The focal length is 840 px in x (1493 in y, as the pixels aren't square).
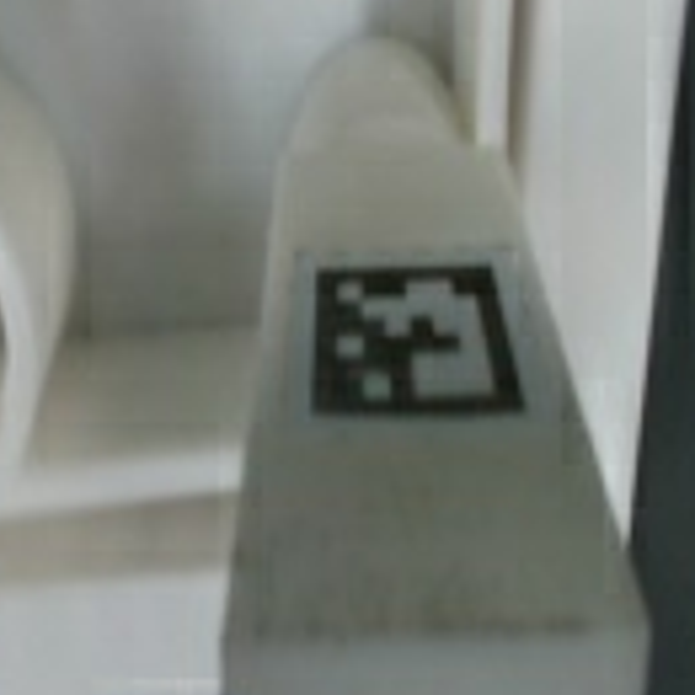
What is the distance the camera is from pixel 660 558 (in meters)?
0.177

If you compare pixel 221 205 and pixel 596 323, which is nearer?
pixel 596 323

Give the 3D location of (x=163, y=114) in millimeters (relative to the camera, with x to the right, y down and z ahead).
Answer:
(-32, -23, 146)

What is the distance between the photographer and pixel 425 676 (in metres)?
0.066

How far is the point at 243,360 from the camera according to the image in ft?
0.494

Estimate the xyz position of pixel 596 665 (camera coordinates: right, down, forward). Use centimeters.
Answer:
(1.9, 1.4, 6.6)

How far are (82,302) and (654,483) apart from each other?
0.114m

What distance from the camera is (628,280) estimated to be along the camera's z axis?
127 millimetres

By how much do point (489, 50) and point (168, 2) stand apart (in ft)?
0.182

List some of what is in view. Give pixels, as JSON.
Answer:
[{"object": "tagged chair block", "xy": [403, 489]}]

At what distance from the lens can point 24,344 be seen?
12.7 centimetres

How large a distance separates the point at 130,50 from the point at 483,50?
0.061 m

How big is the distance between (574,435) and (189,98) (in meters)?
0.088

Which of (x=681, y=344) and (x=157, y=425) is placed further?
(x=681, y=344)

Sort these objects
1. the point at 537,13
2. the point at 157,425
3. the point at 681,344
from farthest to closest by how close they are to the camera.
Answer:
the point at 681,344 > the point at 157,425 > the point at 537,13

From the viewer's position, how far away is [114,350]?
153mm

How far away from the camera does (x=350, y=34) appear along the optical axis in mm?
144

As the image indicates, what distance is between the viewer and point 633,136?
12.2 centimetres
